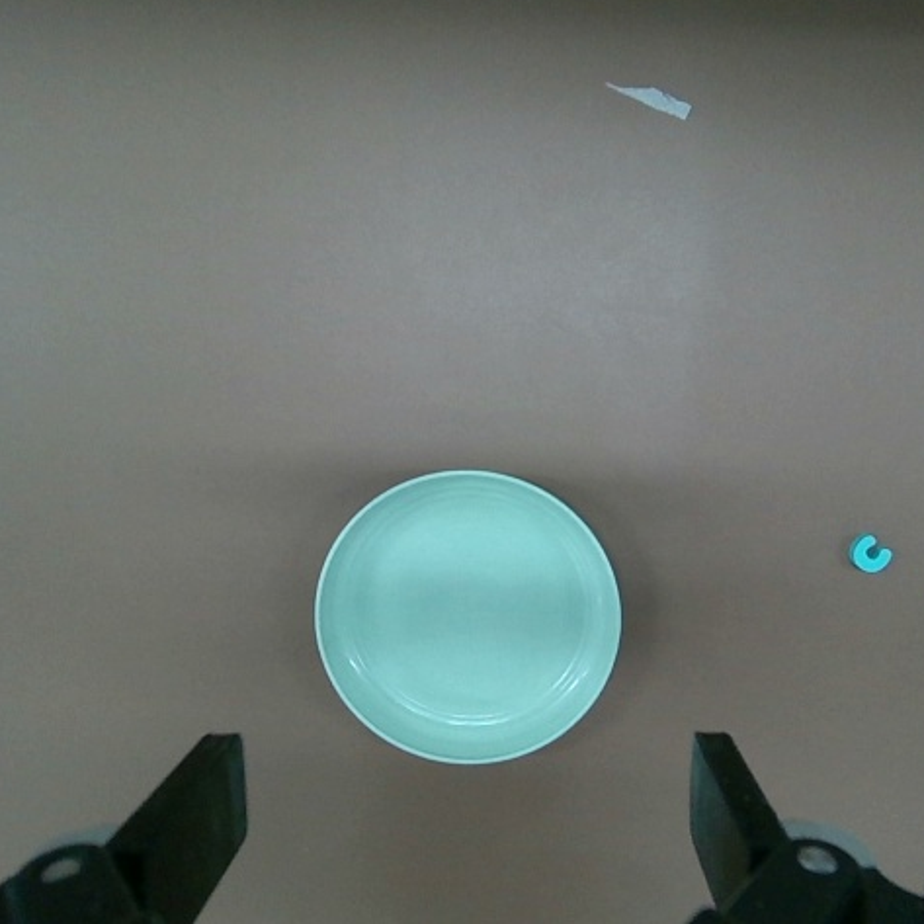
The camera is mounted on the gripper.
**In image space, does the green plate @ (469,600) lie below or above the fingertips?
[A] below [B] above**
B

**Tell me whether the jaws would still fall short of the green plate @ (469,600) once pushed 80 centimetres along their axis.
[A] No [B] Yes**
A

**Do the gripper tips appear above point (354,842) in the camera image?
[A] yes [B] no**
A

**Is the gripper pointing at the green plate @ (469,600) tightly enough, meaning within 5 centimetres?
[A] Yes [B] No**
B

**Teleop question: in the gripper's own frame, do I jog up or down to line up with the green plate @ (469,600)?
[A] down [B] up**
A

